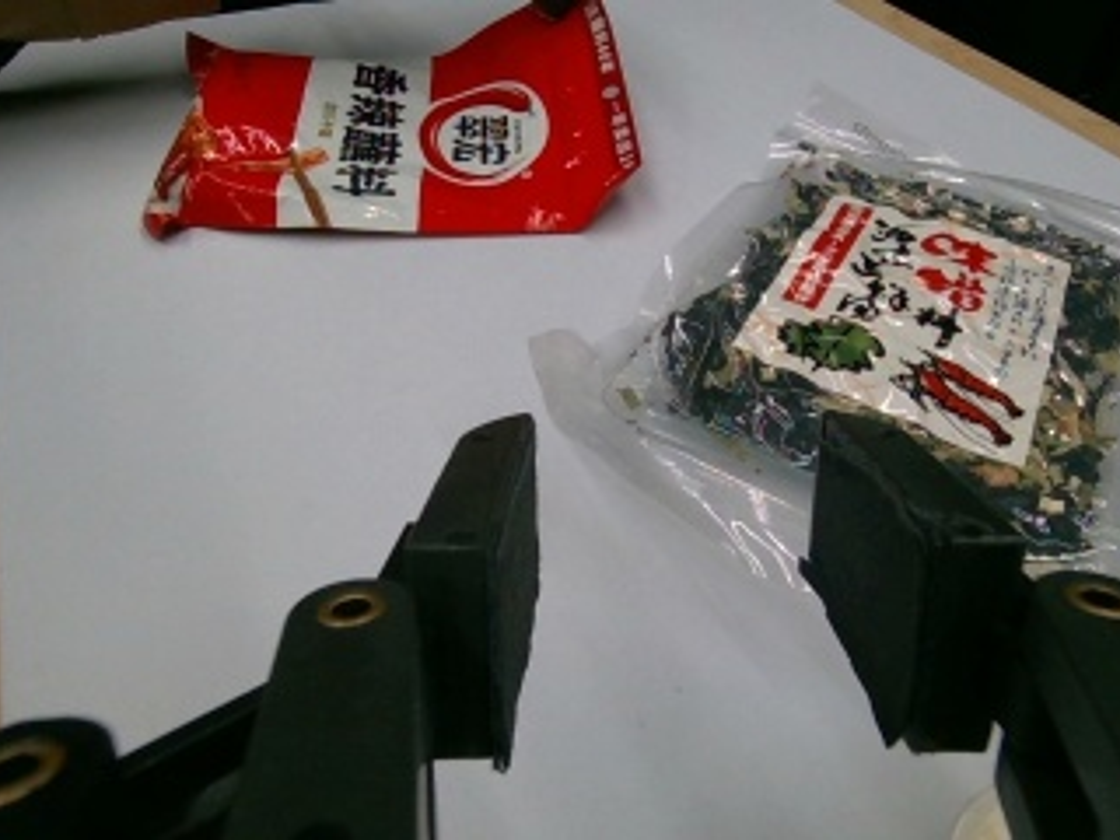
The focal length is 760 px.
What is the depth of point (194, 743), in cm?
6.3
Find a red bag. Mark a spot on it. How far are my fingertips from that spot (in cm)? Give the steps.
Where the fingertips would meet: at (671, 464), depth: about 11.2 cm
Red bag: at (470, 141), depth: about 36.9 cm
Ahead = object depth - fingertip depth = 36.9 - 11.2 = 25.7 cm
Right of the fingertips: about -7.7 cm
Down from the fingertips: about -14.2 cm
Total distance = sqrt(ahead^2 + right^2 + down^2) = sqrt(25.7^2 + (-7.7)^2 + (-14.2)^2) = 30.4 cm
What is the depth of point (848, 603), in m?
0.090
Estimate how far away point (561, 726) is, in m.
0.191
